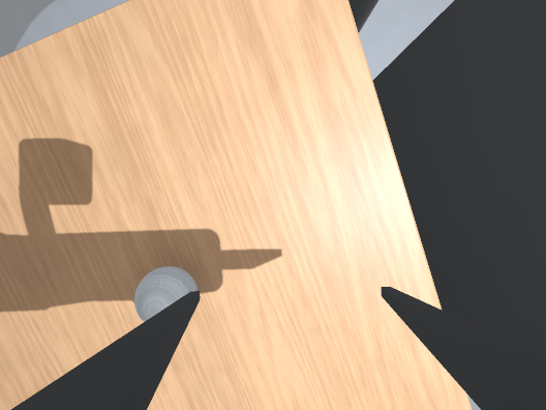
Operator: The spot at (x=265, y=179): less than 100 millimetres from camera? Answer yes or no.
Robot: no
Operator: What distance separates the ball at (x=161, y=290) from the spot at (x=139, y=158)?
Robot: 110 millimetres
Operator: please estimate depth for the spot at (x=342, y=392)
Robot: 232 millimetres
